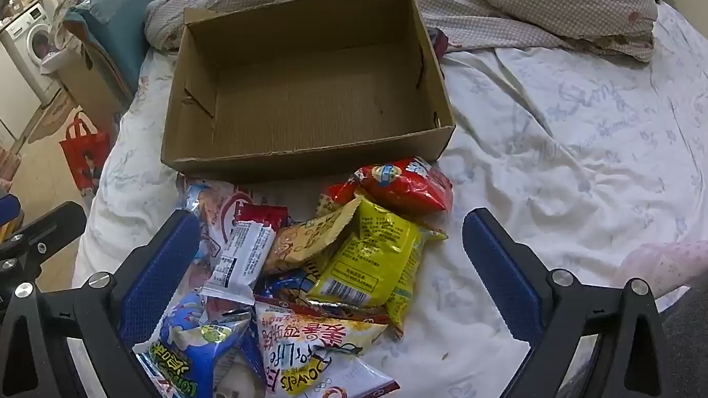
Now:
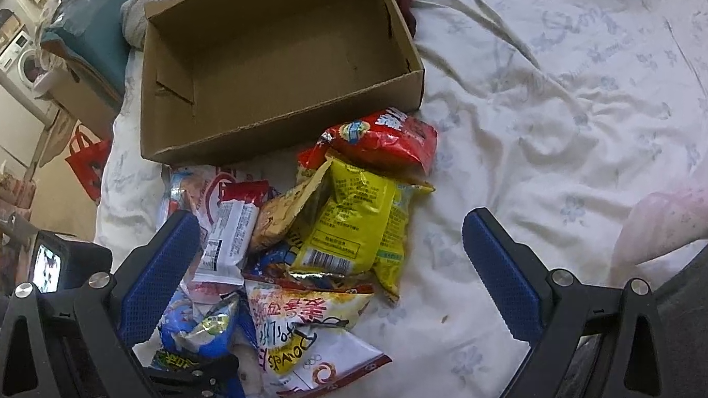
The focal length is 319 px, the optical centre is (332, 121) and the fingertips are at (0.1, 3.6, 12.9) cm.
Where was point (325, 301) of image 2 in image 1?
[344, 328]
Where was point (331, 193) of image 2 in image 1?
[354, 228]
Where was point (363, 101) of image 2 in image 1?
[395, 147]
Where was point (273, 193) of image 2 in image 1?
[289, 220]
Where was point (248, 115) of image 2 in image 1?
[271, 140]
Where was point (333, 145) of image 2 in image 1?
[363, 184]
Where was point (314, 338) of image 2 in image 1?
[329, 362]
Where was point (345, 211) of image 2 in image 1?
[369, 247]
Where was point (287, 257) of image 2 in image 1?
[303, 284]
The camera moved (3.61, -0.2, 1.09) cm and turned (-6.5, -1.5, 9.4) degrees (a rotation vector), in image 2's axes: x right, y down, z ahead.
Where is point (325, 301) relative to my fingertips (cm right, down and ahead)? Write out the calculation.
Same point in image 1: (344, 328)
Lens distortion: too large to triangulate
Depth ≈ 17.4 cm
Right of the camera ≈ -0.4 cm
Down from the camera ≈ 11.1 cm
From the fingertips = (right, down, depth) − fingertips = (-0.4, 11.1, 17.4) − (0.1, 3.6, 12.9) = (-0.5, 7.5, 4.5) cm
Between the fingers? no
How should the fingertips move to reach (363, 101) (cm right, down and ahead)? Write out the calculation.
Same point in image 1: (395, 147)
Lens distortion: small
With the camera's turn undone = (395, 147) rotated by (6.5, 1.5, -9.4) degrees = (404, 100)
Shift in x = 404 − 363 = 41 px
Pixels from centre = 404 − 332 = 72 px
Depth = (focal length × move right − pixels from centre × move ahead) / shift = (319 × 3.61 − 72 × 1.09) / 41 = (1151.59 − 78.48) / 41 = 1073.11 / 41 = 26.2 cm
Right of the camera = (x − centre x) × depth / focal length = (363 − 332) × 26.2 / 319 = 2.5 cm
Down from the camera = (y − centre y) × depth / focal length = (101 − 121) × 26.2 / 319 = -1.6 cm
From the fingertips = (right, down, depth) − fingertips = (2.5, -1.6, 26.2) − (0.1, 3.6, 12.9) = (2.4, -5.2, 13.3) cm
Between the fingers? no
